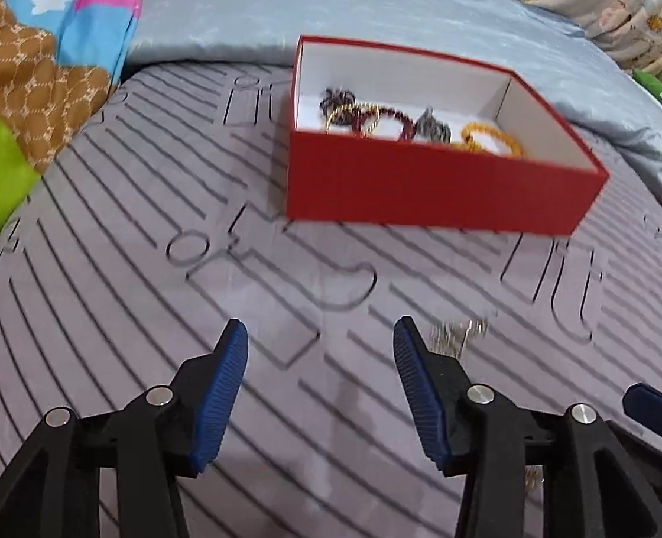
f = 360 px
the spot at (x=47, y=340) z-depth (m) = 0.149
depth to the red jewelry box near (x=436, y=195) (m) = 0.210
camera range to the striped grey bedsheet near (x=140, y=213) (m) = 0.211
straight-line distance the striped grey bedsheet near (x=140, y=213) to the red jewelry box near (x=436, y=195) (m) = 0.188
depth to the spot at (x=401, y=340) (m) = 0.116
